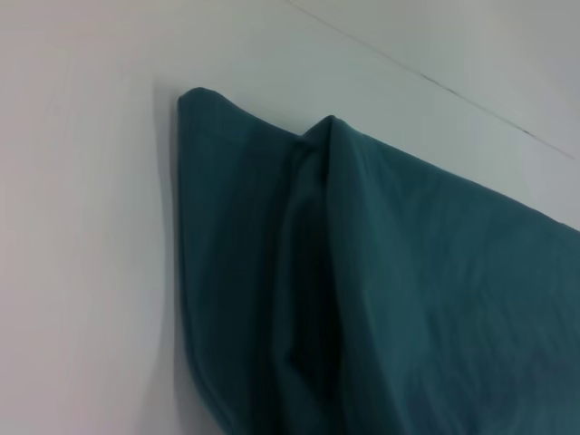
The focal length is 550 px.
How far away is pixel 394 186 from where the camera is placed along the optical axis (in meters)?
0.295

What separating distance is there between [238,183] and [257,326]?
66 millimetres

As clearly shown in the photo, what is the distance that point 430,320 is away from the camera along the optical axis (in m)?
0.267

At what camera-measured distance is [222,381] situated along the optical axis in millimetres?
206

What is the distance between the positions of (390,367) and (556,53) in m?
0.625

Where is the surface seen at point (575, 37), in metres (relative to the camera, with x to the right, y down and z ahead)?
(0.411, -0.261, 0.789)

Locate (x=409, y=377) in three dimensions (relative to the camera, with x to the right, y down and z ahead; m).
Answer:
(0.053, 0.067, 0.238)

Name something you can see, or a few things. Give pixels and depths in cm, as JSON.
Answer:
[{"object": "shirt", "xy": [409, 300], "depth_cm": 25.7}, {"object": "table", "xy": [82, 227], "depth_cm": 20.3}]

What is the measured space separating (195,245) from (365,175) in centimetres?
8.8

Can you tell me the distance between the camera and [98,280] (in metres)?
0.199

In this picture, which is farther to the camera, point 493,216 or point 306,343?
point 493,216

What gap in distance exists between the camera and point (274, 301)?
0.748 feet

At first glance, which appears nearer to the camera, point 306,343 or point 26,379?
point 26,379

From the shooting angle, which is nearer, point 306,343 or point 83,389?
point 83,389

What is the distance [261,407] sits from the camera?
210 millimetres

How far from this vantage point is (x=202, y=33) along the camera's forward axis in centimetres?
29.2

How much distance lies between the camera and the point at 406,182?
304mm

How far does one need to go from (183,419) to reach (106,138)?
0.114 meters
